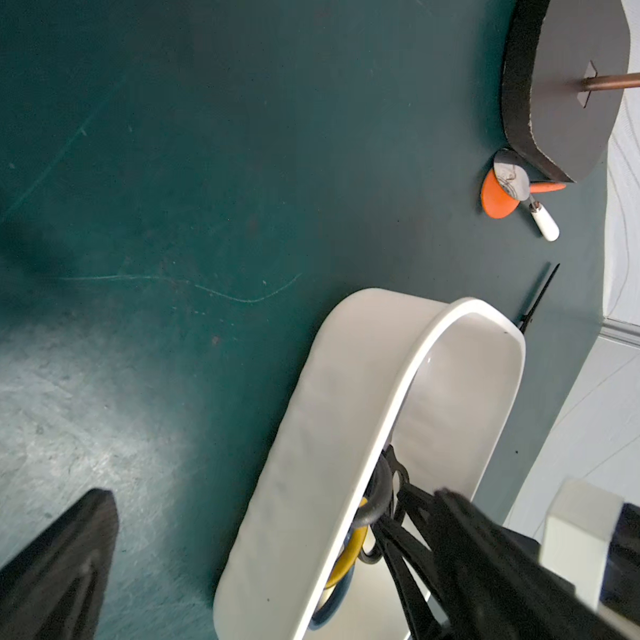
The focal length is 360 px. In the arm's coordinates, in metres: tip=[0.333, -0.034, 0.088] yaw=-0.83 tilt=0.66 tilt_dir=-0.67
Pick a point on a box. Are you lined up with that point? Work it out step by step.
Box: at (322, 444)
Where the gripper would land, going straight down: (165, 384)
Offset right in the picture ≈ 0.058 m
Offset up in the picture ≈ -0.034 m
Picture right, in the arm's axes = (cos(yaw), sin(yaw)) = (cos(-0.83), sin(-0.83)) = (0.675, -0.738)
Picture up, in the arm's axes = (-sin(yaw), cos(yaw)) = (0.738, 0.675)
Move = offset right × picture right + offset up × picture up = 0.058 × (0.675, -0.738) + (-0.034) × (0.738, 0.675) = (0.014, -0.066) m
Goal = tip + move = (0.333, -0.034) + (0.014, -0.066) = (0.347, -0.100) m
Distance to move = √(0.014² + (-0.066)²) = 0.067 m
Lined up (within 0.02 m)? 0.067 ≥ 0.02, so no
